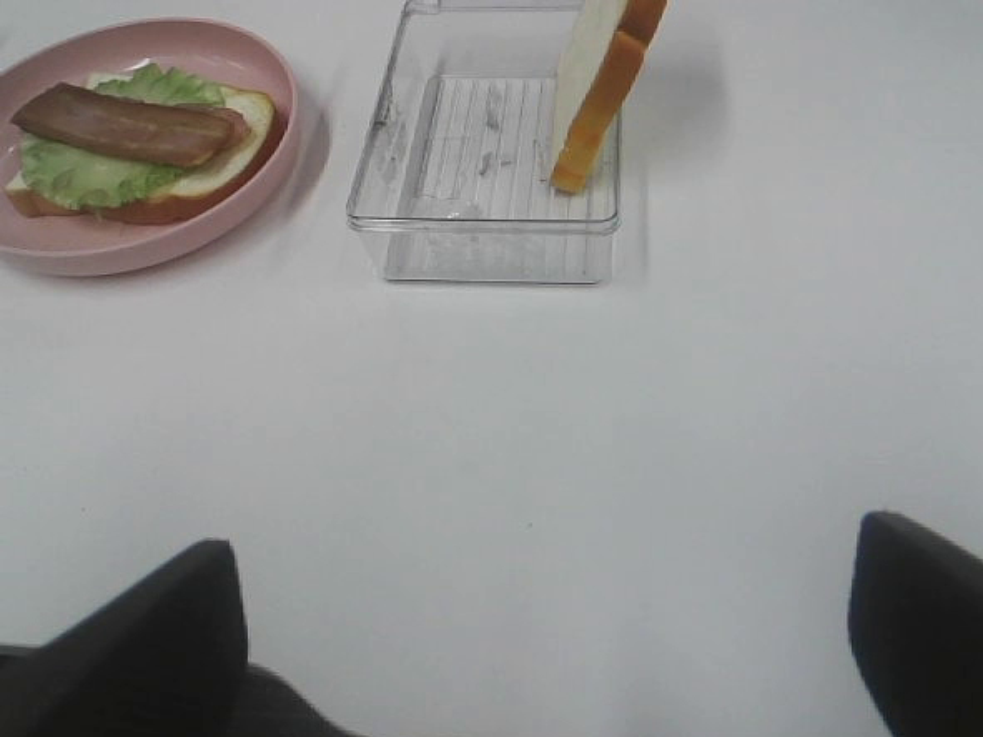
Q1. In the wrist camera image, does the plate located at <54, 245> need to be moved right or left to be at the bread slice located at <601, 65>?
A1. right

Q2. Does the bread slice located at <601, 65> need to move down or up in the image so that it reaches the plate located at <54, 245>?
A2. down

